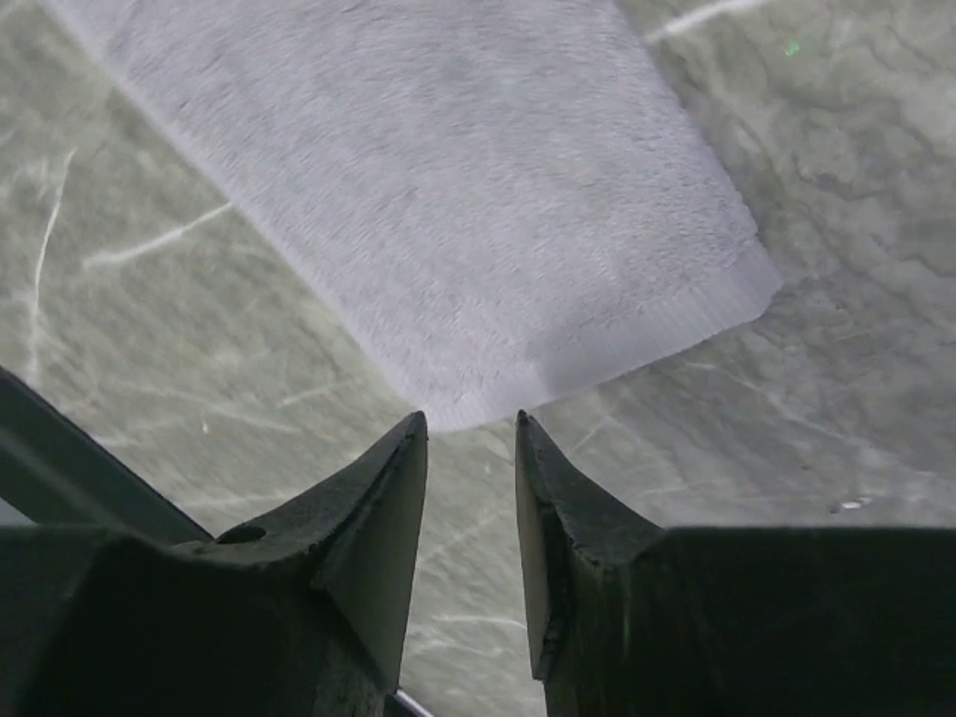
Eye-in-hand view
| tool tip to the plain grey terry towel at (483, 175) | 7.2 cm. |
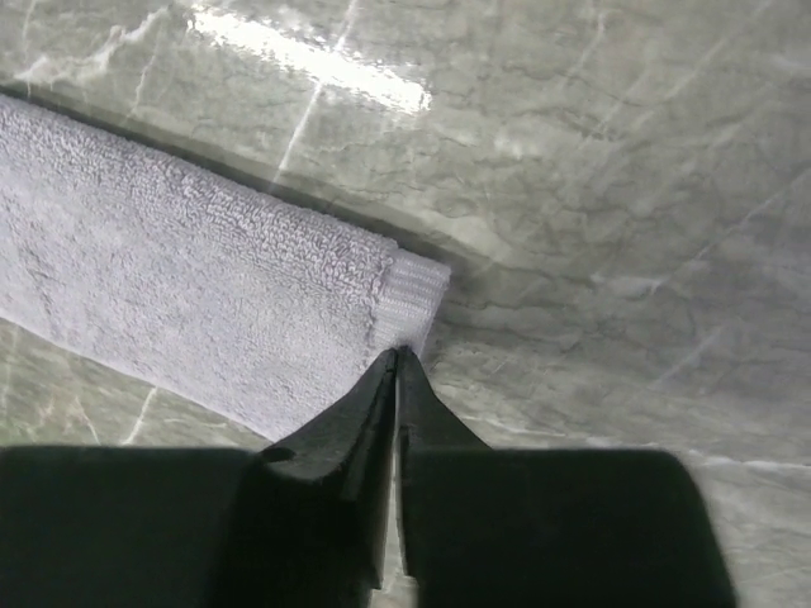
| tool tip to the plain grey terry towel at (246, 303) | 6.1 cm. |
